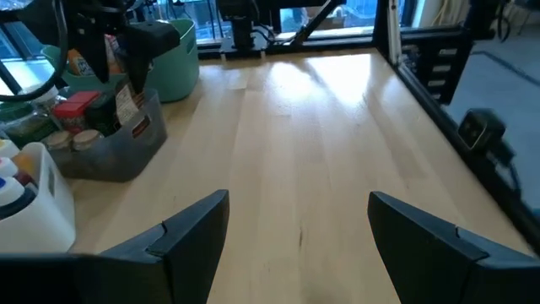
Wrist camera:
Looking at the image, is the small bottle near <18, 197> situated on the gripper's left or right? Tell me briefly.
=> Easy: left.
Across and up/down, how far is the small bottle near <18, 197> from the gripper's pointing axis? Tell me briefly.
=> You'd move 261 millimeters to the left and 75 millimeters down.
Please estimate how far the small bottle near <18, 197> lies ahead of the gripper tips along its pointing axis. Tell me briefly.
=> That'd be 138 millimeters.
